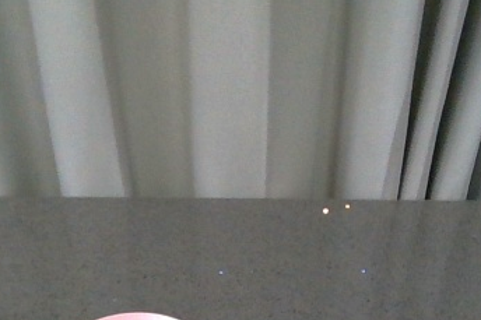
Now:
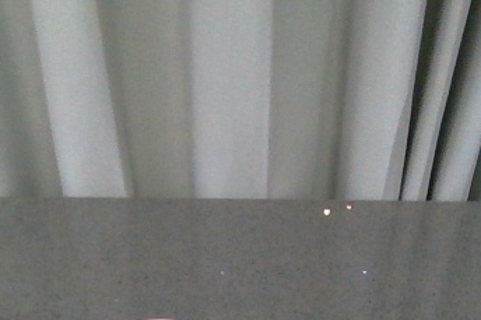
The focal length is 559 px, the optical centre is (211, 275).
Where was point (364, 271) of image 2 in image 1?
[362, 271]
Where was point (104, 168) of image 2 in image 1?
[102, 168]
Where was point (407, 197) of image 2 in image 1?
[406, 196]
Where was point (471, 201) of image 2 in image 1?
[470, 201]
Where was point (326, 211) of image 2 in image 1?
[325, 210]
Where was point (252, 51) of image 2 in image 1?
[250, 50]
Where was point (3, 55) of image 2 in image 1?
[1, 55]
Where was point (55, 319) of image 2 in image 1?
[53, 319]
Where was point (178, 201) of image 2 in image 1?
[177, 201]
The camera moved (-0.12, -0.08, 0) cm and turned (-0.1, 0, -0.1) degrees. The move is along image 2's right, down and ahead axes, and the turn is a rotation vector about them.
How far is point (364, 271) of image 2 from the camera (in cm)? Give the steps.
Match in image 1: (362, 271)
Lens distortion: small
Without the rotation = (362, 271) rotated by (0.1, 0, 0.1) degrees = (362, 270)
Parallax in x = 362 - 364 = -2 px, too small to triangulate
Depth by eye ≈ 57.7 cm
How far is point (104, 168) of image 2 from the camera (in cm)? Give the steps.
Match in image 1: (102, 168)
Lens distortion: small
Without the rotation = (102, 168) rotated by (0.1, 0, 0.1) degrees = (102, 167)
Parallax in x = 102 - 104 = -2 px, too small to triangulate
Depth by eye ≈ 70.9 cm
